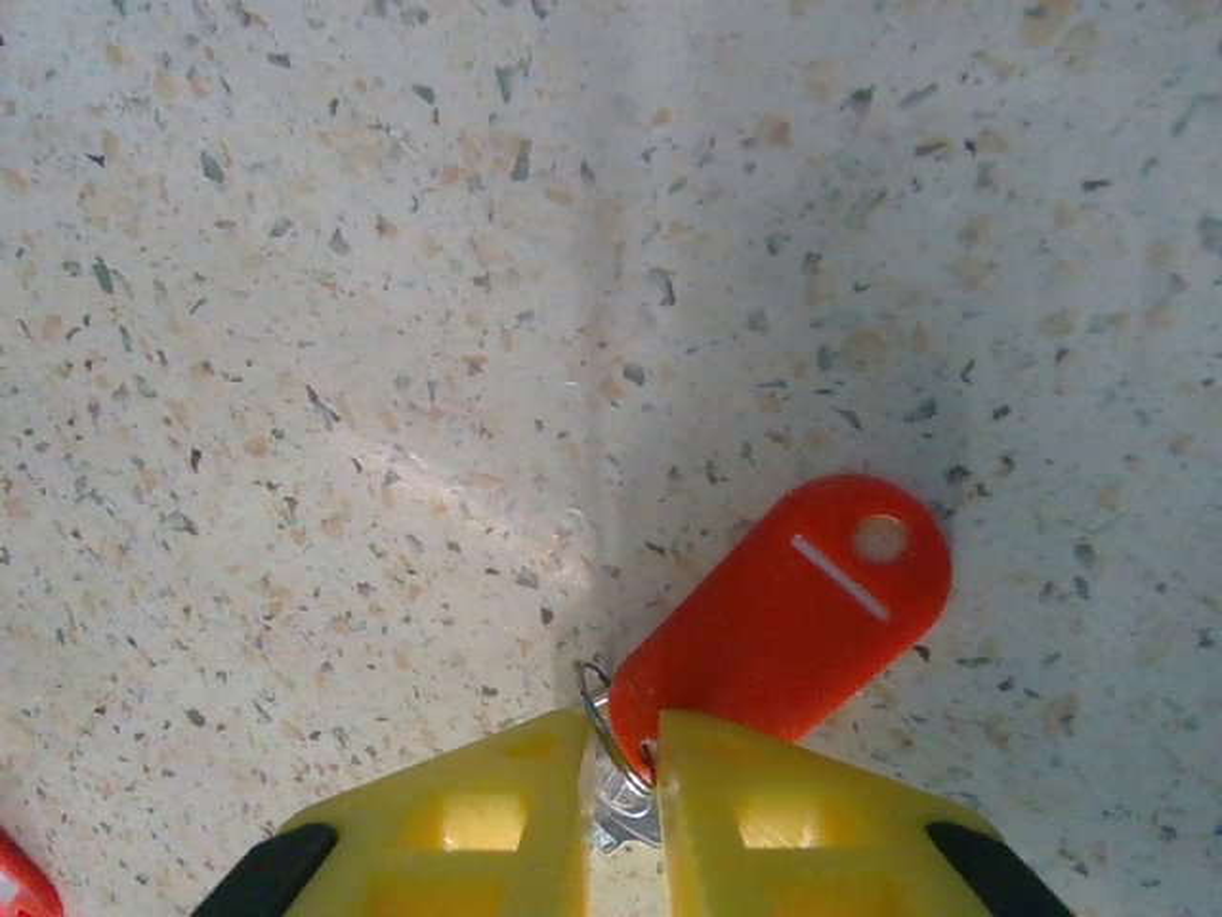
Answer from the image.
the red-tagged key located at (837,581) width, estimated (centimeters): 2.1
